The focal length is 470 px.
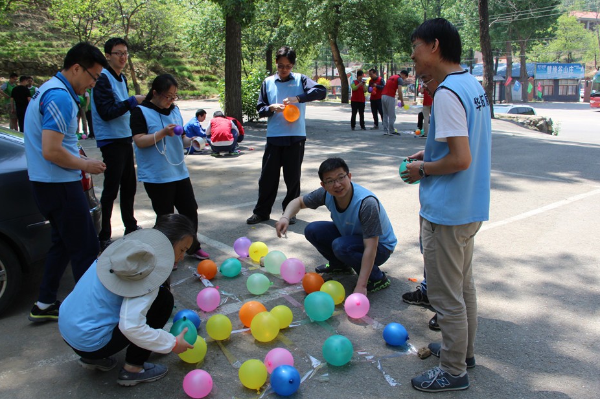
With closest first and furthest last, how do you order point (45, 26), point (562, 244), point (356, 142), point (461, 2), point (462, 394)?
point (462, 394) < point (562, 244) < point (356, 142) < point (45, 26) < point (461, 2)

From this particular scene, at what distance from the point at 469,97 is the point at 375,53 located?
93.6 feet

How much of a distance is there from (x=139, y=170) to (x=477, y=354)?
3.28 metres

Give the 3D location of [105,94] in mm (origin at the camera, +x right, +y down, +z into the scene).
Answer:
(-1877, -1021, 4526)

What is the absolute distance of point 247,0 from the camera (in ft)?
42.1

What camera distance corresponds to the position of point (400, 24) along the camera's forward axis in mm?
35996

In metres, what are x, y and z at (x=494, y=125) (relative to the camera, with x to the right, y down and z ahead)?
(7.07, -2.69, 17.32)

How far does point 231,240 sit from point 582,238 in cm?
390

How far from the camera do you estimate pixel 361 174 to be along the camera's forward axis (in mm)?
8647

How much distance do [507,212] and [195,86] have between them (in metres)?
35.4

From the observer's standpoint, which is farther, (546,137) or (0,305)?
(546,137)

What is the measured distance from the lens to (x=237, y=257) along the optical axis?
483cm

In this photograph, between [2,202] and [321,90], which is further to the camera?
[321,90]

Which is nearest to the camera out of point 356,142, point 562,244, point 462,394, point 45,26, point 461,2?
point 462,394

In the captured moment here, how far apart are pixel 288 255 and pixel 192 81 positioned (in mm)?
36822

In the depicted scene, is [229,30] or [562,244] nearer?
[562,244]

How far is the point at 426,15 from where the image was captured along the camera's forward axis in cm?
4910

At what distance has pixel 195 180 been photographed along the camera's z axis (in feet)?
27.5

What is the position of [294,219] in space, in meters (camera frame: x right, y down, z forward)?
(-0.07, 0.25, 5.94)

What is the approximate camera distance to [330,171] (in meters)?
3.56

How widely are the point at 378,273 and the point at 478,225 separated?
1477mm

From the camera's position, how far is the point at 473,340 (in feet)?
9.53

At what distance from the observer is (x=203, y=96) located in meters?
37.0
